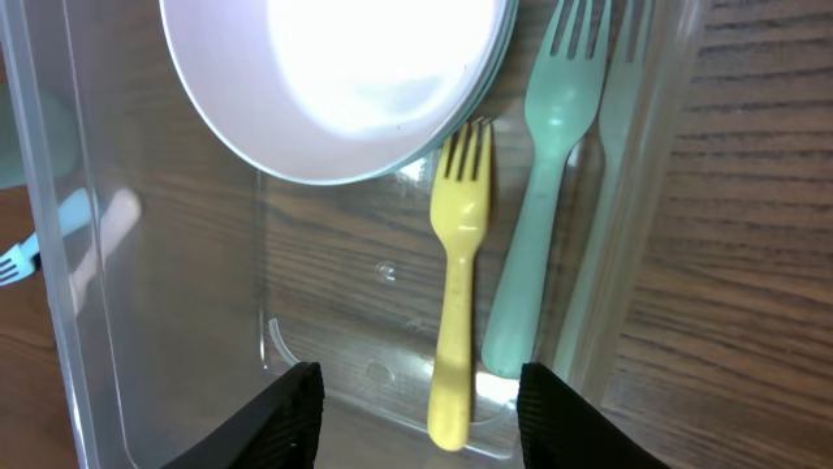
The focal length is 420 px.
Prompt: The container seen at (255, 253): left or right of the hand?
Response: Pretty sure it's left.

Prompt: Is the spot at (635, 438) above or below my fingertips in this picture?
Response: The spot at (635, 438) appears below the fingertips in the picture.

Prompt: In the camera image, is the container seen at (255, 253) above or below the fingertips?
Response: In the camera image, the container seen at (255, 253) is above the fingertips.

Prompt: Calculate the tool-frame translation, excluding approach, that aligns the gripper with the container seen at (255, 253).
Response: Move 93 millimetres to the left and 42 millimetres down.

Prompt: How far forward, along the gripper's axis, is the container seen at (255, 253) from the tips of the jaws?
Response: 147 millimetres or so.

